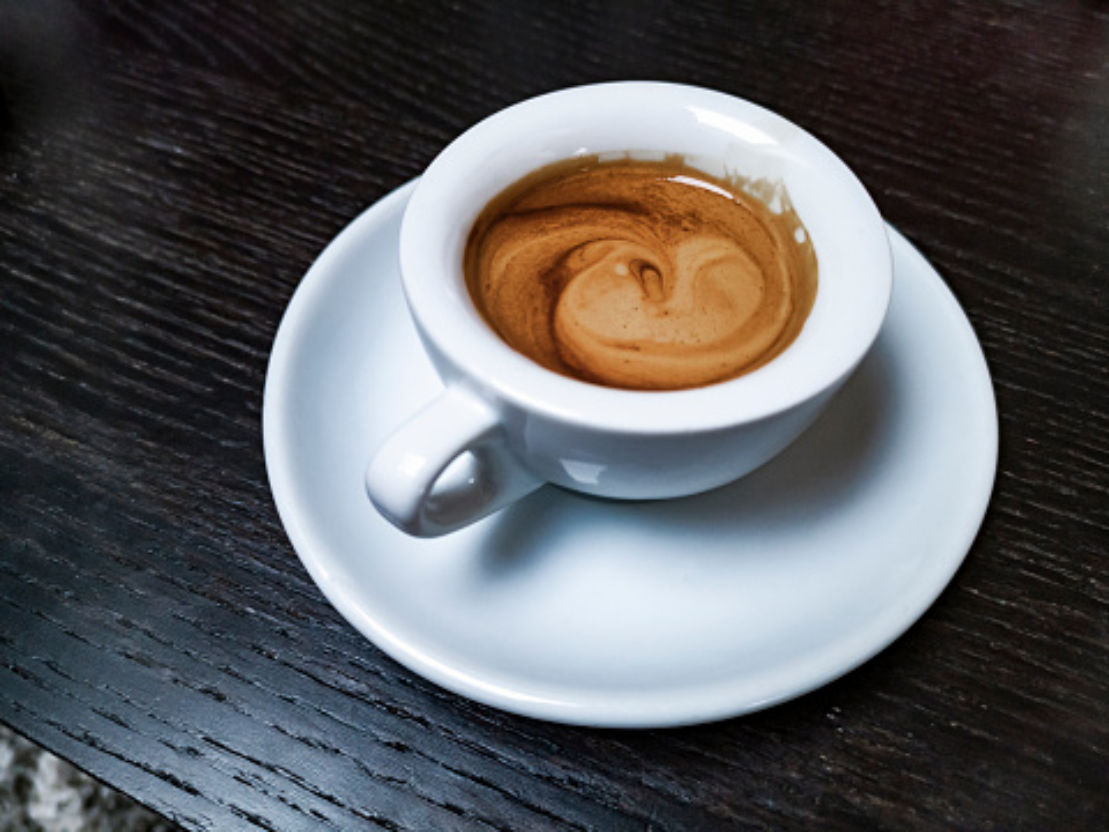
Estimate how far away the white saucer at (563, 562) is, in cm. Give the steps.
Edge pixels: (262, 452), (997, 452)
True size ~ 11.0 cm
Size in the image = 997 - 262 = 735 px
Focal length ~ 1770 px
Distance = focal length * true size / size in the image = 1770 * 11.0 / 735 = 26.5 cm
